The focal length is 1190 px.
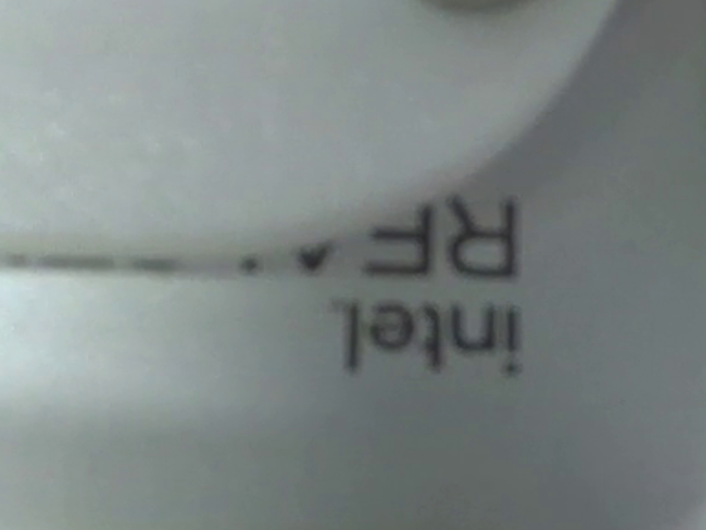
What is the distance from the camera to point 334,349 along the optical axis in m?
0.035

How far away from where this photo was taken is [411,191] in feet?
0.111

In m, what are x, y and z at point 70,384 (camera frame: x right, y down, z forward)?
(-0.008, 0.003, 0.035)

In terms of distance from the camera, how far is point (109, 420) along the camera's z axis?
0.035 metres

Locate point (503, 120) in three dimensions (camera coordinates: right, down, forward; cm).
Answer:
(0.4, -0.4, 3.4)

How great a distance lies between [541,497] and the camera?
0.035 metres

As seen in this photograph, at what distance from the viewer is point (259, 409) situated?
0.035m

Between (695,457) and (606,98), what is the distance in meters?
0.011

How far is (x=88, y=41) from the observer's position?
0.034m

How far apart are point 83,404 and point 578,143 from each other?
0.66 inches

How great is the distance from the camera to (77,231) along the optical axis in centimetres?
3.4

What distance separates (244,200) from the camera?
0.034 m

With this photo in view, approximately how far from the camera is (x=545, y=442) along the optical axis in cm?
3.6

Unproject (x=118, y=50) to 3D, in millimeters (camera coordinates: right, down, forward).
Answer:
(-7, -6, 34)
